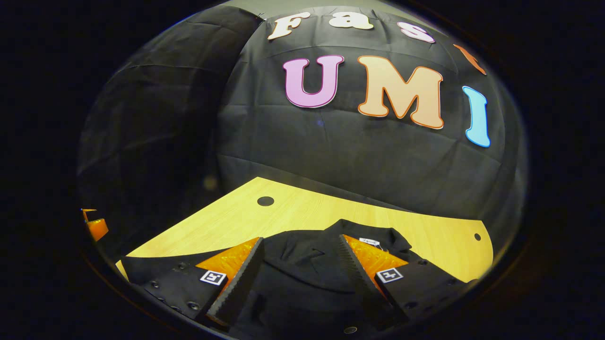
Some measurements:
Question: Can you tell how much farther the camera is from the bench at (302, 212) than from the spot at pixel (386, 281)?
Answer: 40.9 cm

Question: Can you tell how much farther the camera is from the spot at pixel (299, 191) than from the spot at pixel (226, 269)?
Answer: 50.9 cm

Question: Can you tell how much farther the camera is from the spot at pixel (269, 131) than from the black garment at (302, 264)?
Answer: 46.3 cm

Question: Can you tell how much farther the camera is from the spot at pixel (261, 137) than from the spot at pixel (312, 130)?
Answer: 13.0 cm

